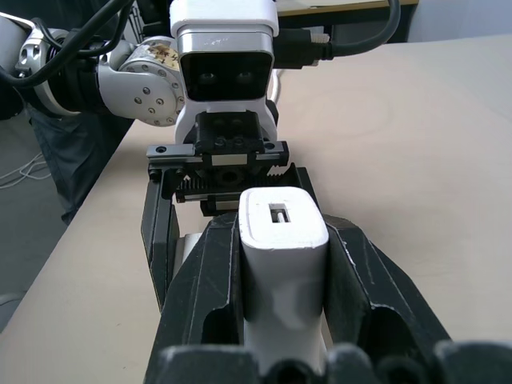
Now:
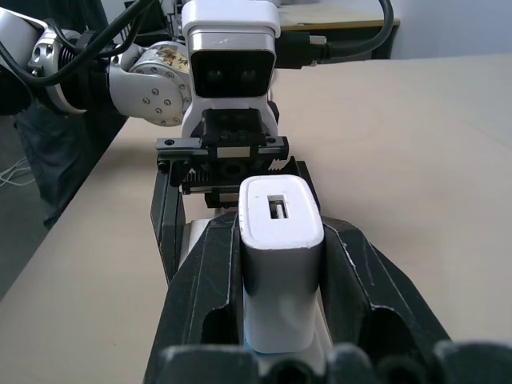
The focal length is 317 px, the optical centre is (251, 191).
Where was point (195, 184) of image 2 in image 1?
[190, 192]
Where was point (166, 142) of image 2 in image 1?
[157, 150]
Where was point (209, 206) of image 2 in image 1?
[205, 215]
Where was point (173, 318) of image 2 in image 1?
on the gripper
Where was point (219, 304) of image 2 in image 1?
on the gripper
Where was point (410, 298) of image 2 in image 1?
on the gripper
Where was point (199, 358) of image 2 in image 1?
on the gripper
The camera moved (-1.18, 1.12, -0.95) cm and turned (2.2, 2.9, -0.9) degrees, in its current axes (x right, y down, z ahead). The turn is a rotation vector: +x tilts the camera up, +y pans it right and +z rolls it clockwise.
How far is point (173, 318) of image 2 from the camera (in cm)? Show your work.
Match in image 1: it moves with the camera, so can't triangulate
Estimated depth ~ 5.8 cm
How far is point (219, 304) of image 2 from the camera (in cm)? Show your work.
Match in image 1: it moves with the camera, so can't triangulate
Estimated depth ~ 5.9 cm
